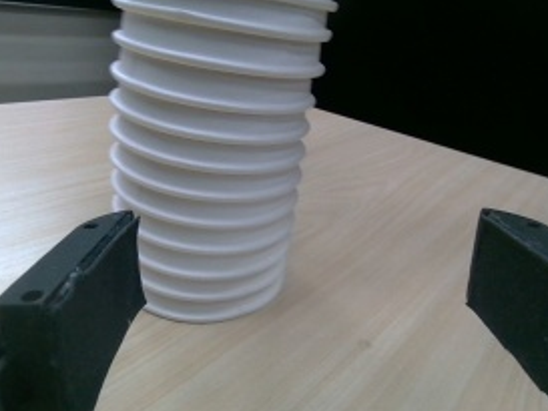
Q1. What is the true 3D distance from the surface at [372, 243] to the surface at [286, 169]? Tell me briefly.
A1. About 0.124 m, straight-line.

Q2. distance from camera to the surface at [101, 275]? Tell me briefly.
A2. Looks like 0.075 m.

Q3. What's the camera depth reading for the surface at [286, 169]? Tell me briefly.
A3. About 0.182 m from the camera.

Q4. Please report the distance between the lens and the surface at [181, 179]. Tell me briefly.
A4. I'd say 0.165 m.

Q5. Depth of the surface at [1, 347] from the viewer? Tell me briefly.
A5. Around 0.063 m.

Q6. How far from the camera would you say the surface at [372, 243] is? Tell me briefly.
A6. 0.283 m, roughly.

